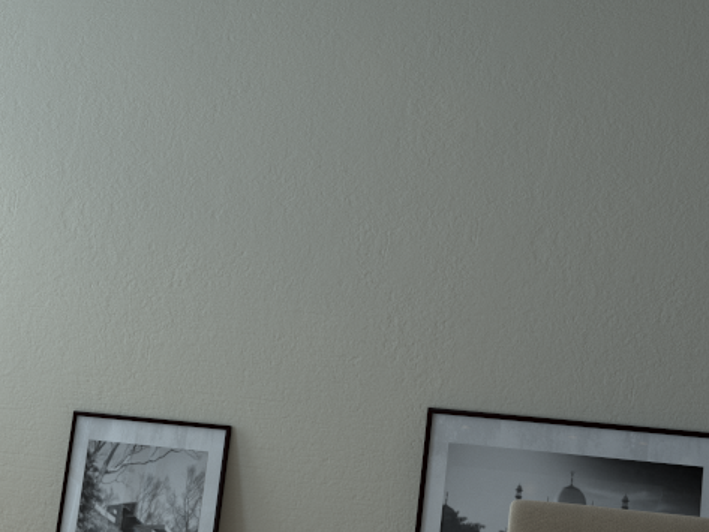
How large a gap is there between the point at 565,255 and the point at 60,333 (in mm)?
2154

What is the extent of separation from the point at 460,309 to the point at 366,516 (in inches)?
36.5

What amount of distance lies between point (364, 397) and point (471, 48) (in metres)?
1.47

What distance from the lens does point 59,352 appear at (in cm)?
566

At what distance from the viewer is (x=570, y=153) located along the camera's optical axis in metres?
5.35

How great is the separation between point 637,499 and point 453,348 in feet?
3.06

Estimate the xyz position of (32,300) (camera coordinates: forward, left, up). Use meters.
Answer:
(5.71, 1.39, -0.15)

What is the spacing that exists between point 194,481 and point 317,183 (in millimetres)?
1337

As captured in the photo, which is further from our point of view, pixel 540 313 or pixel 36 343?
pixel 36 343

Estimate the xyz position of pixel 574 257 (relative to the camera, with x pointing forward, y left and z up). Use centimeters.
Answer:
(531, -87, 3)

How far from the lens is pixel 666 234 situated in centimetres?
526

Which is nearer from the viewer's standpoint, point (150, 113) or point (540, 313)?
point (540, 313)

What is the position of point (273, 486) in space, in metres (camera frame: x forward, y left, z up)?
(5.45, 0.34, -0.91)

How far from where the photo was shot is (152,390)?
558cm

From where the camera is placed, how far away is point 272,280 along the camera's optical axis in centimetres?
552

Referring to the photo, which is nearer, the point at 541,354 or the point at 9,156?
the point at 541,354

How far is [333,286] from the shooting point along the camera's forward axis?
5476mm

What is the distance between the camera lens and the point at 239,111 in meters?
5.60

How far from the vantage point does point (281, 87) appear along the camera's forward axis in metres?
5.58

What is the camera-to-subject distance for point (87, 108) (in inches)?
225

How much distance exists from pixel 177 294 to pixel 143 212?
0.38 metres
